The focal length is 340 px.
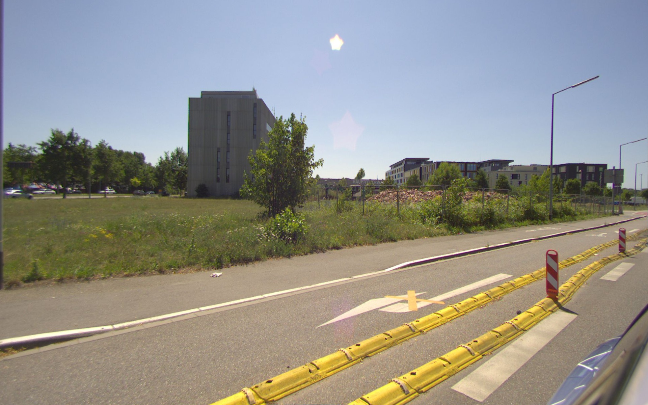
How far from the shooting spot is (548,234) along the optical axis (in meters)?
14.6

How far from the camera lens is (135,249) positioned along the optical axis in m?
7.14

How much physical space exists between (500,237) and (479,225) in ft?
9.73

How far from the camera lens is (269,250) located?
804 centimetres

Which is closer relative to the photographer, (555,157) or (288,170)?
(288,170)

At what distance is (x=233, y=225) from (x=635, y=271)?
36.5 feet

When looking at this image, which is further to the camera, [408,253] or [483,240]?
[483,240]

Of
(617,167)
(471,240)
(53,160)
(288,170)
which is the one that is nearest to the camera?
(471,240)

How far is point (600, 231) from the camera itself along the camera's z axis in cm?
1722

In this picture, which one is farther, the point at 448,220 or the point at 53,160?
the point at 53,160

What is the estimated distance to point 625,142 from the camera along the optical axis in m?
40.9

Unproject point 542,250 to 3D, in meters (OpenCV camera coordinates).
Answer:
(6.82, 1.52, 10.26)

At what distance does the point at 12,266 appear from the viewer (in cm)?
534

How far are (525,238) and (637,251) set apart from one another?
10.6ft

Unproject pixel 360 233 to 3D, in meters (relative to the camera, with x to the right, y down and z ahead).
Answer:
(1.34, 1.09, 10.95)

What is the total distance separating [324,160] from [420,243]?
7.51 m

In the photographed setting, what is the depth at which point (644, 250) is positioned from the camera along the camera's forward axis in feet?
33.8

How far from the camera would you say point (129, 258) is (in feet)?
21.0

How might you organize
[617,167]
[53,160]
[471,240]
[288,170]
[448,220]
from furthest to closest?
[53,160] > [617,167] > [288,170] > [448,220] > [471,240]

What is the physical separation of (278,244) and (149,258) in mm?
2848

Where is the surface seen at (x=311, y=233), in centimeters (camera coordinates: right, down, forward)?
(-23, 93, 940)

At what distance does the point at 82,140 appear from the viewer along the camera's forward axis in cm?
5262

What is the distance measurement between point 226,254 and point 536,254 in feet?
27.1
